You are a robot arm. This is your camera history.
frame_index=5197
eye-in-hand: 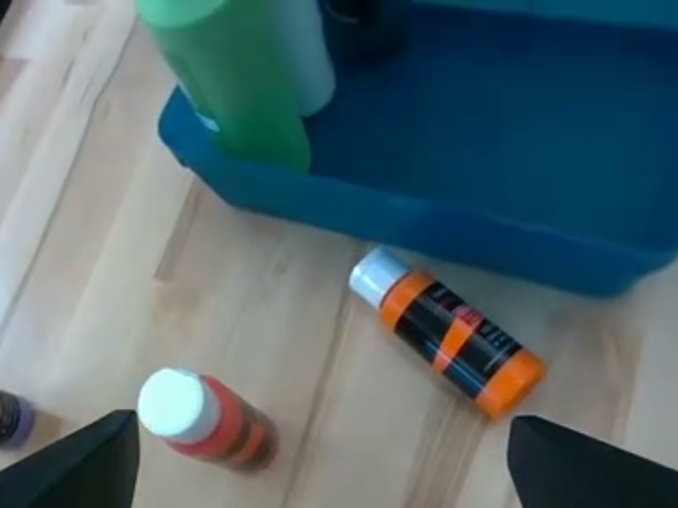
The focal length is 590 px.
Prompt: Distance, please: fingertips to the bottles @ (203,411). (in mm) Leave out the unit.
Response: 118

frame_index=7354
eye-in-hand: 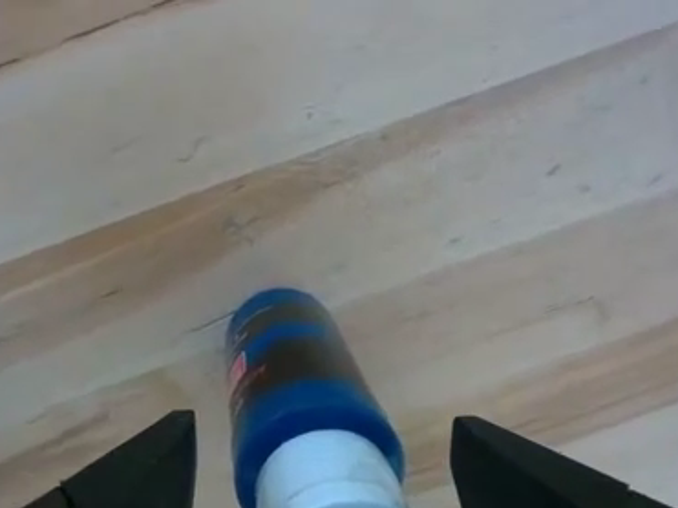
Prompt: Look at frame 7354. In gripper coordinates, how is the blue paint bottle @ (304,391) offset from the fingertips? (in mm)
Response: left by 4, up by 5 and forward by 9

